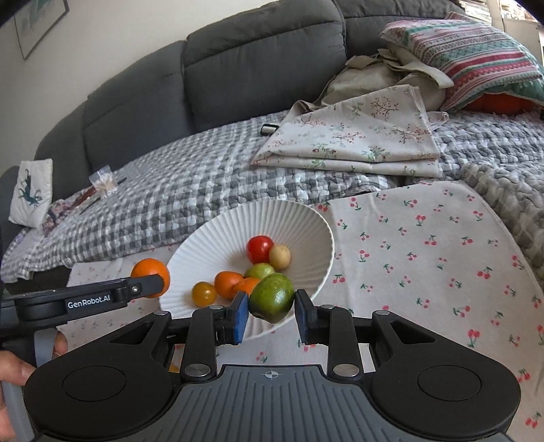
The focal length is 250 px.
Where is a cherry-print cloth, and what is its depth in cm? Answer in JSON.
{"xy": [425, 245], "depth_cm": 25.1}
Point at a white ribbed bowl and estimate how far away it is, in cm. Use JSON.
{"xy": [299, 218], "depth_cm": 31.8}
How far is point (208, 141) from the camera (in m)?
0.685
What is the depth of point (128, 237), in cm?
43.8
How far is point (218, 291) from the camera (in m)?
0.275
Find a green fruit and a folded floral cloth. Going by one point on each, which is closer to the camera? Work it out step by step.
Green fruit: pixel (272, 298), depth ≈ 12.6 cm
Folded floral cloth: pixel (360, 139), depth ≈ 39.9 cm
Depths: 12.6 < 39.9
Closer to the camera: green fruit
